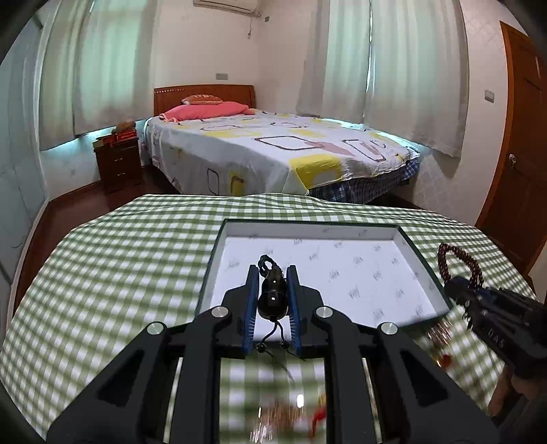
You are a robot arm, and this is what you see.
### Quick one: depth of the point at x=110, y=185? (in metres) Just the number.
1.552

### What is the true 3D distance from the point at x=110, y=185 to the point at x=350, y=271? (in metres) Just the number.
2.125

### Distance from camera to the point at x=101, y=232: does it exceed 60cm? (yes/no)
no

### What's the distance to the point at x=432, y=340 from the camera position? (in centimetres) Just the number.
18.3

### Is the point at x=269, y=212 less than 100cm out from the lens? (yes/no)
yes

